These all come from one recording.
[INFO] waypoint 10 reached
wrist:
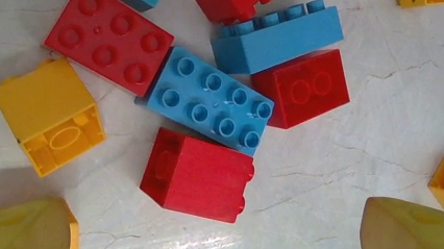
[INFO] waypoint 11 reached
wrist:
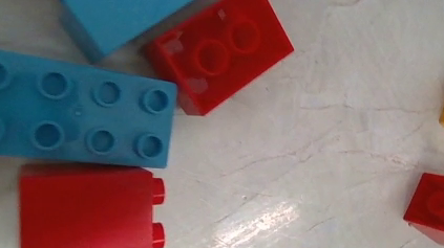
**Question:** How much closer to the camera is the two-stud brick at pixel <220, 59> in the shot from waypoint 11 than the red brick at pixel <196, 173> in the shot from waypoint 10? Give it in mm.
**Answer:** 25

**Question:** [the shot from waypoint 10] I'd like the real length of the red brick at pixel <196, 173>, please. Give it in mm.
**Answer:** 48

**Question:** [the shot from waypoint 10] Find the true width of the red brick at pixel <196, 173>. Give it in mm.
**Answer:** 32

